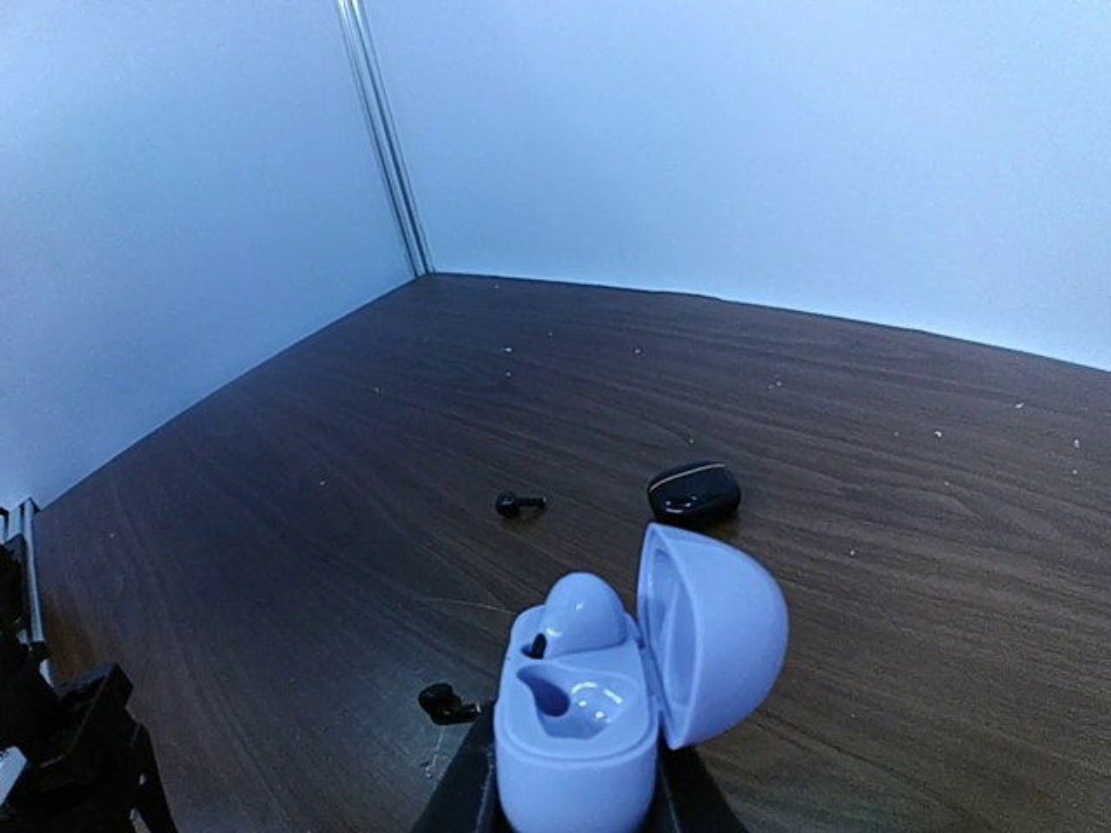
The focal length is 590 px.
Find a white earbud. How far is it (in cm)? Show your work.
Position in the image: (584, 611)
Edges: (540, 619), (622, 604)
Size in pixels = sqrt((622 - 540)^2 + (619 - 604)^2) = 83 px
Real size: about 1.3 cm
Distance = focal length * real size / size in pixels = 590 * 1.3 / 83 = 9.2 cm
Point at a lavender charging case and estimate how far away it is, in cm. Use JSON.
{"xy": [580, 712], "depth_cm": 7.2}
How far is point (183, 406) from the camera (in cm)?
70.3
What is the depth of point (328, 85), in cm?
76.0
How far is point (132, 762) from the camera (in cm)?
14.8
